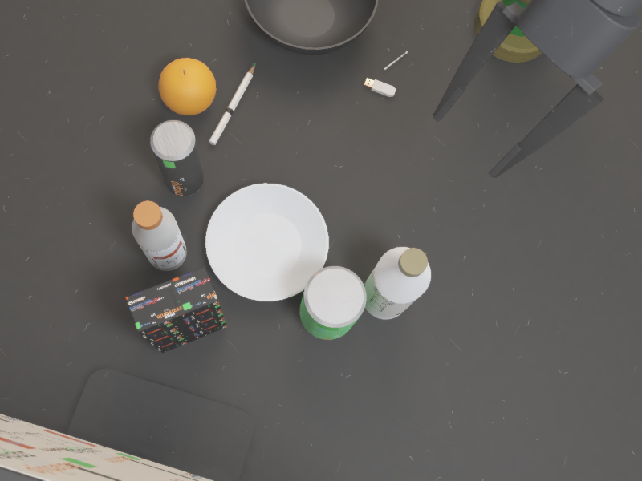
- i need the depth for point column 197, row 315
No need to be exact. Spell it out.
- Seventy-six centimetres.
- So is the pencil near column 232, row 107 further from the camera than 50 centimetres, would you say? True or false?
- True.
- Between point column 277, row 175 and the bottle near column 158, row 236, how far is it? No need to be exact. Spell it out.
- Twenty-three centimetres.
